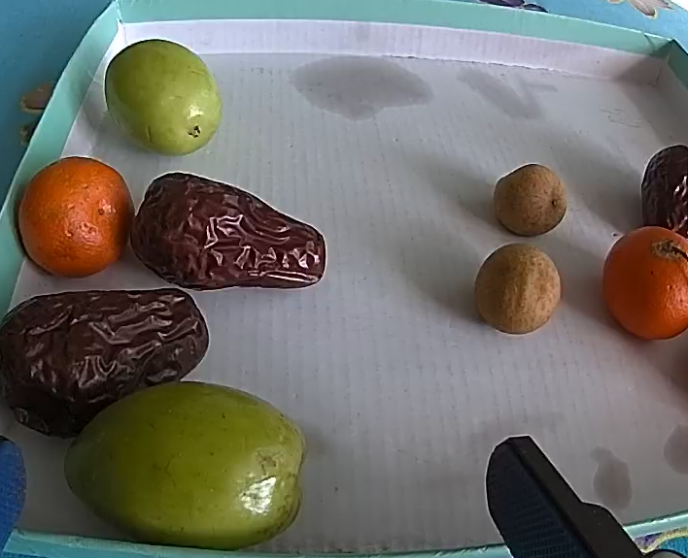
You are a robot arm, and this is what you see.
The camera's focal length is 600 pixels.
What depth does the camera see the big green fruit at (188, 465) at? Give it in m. 0.109 m
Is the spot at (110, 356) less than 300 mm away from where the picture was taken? Yep
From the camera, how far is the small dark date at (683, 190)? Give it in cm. 19.4 cm
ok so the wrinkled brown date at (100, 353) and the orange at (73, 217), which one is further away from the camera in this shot The orange
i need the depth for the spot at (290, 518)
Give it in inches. 4.7 in
